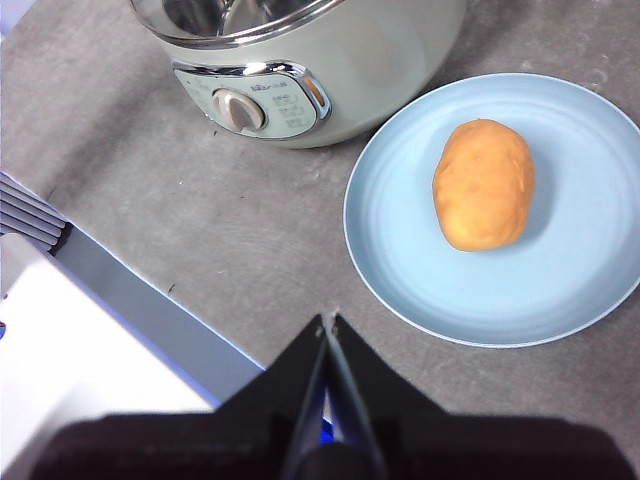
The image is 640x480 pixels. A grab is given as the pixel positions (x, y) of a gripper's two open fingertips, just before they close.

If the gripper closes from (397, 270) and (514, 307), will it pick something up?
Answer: No

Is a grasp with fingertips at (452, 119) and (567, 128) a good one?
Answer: No

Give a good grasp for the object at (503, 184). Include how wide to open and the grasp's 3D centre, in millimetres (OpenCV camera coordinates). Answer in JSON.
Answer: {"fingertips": [[422, 184], [551, 202]], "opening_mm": 82, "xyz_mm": [102, -30, 299]}

